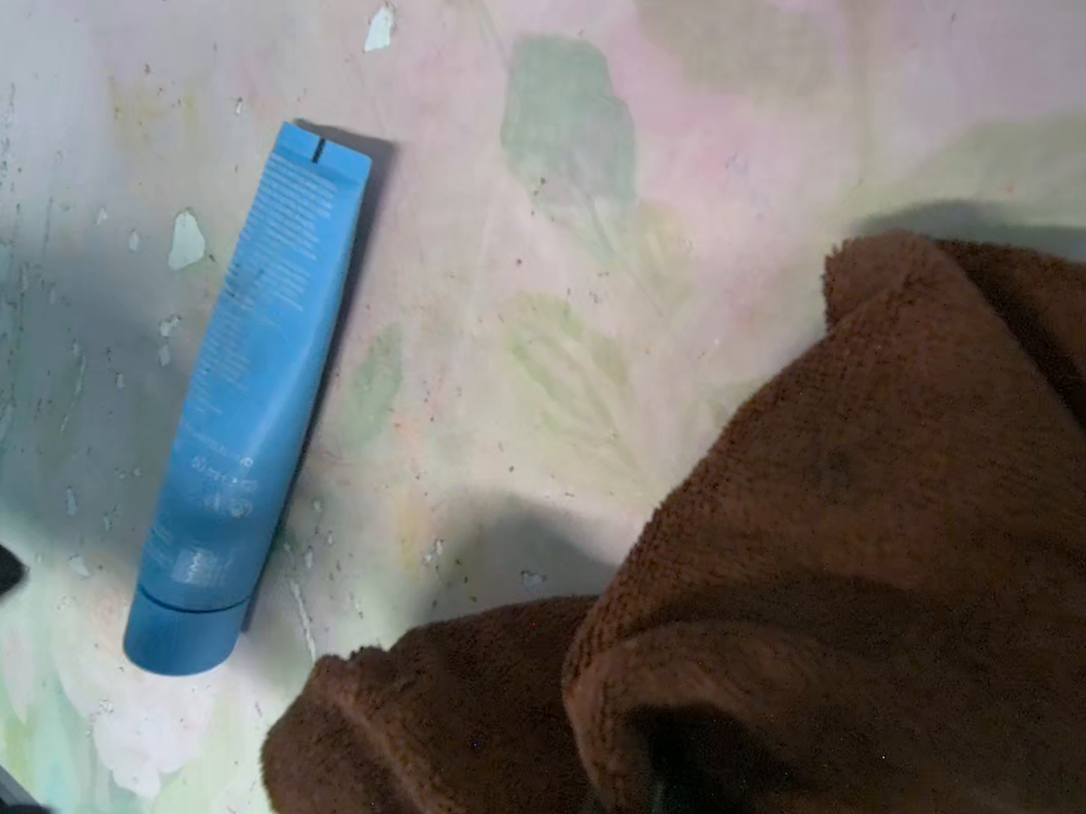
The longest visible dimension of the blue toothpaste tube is 0.157 meters.
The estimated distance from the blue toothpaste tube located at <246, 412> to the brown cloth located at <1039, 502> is 0.181 meters.
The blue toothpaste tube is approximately 0.035 meters in width.
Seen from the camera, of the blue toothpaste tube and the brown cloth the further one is the blue toothpaste tube.
